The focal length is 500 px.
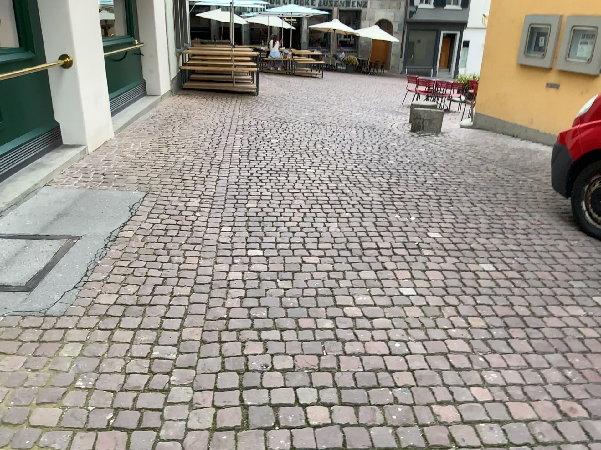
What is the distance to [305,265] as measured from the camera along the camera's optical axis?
334 cm

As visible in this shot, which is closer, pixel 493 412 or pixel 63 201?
pixel 493 412

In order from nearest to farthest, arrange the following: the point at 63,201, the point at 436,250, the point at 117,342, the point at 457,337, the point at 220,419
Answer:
the point at 220,419
the point at 117,342
the point at 457,337
the point at 436,250
the point at 63,201

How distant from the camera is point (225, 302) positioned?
2840 millimetres

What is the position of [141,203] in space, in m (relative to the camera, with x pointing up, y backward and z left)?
(0.18, -4.22, 1.31)

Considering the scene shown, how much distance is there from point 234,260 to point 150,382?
1.30 metres

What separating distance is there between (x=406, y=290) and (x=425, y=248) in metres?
0.73

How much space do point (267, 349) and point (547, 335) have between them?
153cm

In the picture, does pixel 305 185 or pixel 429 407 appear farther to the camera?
pixel 305 185

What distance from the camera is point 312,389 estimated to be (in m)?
2.18

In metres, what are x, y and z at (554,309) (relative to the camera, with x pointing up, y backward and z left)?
(-0.51, -3.00, -1.55)

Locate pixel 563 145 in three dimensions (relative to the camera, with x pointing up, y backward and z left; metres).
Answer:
(0.68, -4.22, -2.26)

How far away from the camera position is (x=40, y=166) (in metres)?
4.75

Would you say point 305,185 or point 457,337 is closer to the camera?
point 457,337

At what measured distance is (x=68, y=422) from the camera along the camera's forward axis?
1924 mm

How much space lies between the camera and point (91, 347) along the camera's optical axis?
2.37 metres

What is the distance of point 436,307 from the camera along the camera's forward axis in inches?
114

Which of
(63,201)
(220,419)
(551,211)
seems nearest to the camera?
(220,419)

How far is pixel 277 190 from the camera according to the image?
15.6 feet

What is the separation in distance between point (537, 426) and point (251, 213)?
271 cm

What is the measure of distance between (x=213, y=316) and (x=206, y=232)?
1.20m

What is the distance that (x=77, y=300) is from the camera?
2727 mm

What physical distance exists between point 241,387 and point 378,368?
2.11 feet
